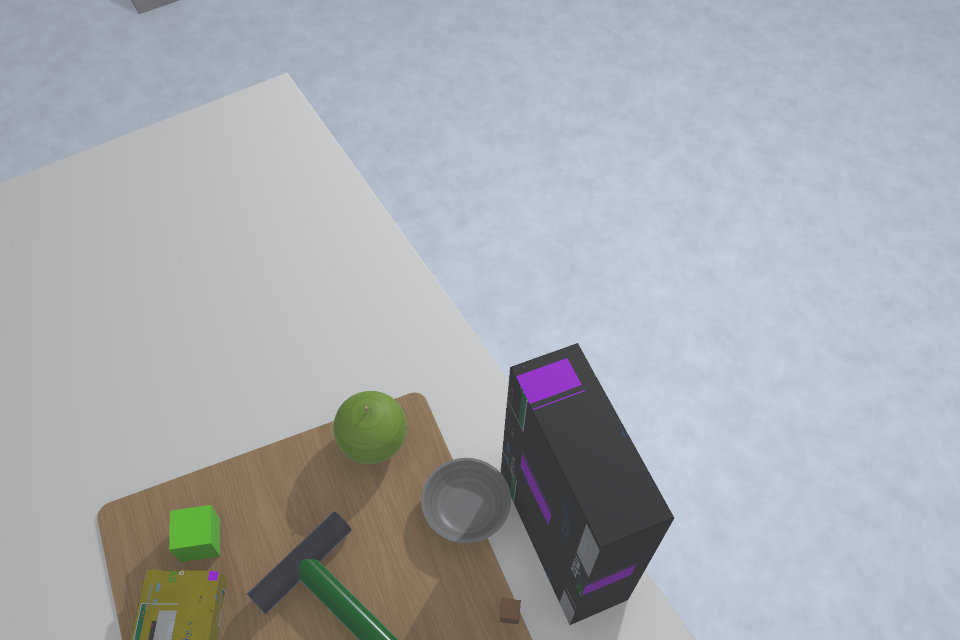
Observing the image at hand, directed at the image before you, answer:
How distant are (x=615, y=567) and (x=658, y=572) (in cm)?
111.3

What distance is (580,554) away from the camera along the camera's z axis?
720 mm

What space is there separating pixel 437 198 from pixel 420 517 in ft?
4.841

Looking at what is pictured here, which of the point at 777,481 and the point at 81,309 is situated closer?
the point at 81,309

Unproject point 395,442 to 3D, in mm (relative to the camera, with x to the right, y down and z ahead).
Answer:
(-85, 123, 894)

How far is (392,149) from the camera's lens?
2.372m

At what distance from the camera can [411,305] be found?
3.416 feet

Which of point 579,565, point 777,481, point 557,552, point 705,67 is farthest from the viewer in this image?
point 705,67

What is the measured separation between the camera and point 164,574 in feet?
2.738

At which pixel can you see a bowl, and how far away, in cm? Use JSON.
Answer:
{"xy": [466, 500], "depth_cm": 90.6}

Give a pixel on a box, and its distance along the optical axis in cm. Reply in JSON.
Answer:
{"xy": [579, 483], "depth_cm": 68.5}

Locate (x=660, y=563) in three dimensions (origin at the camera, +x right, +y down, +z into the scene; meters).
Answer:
(0.360, 0.486, 1.781)

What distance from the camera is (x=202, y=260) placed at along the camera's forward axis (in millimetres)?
1071

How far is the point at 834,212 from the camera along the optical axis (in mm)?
2281

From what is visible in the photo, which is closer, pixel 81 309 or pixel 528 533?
pixel 528 533

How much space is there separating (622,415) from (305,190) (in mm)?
1051

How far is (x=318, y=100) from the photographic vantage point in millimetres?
2467

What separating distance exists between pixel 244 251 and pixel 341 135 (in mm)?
1383

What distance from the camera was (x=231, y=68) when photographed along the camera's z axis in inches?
99.60
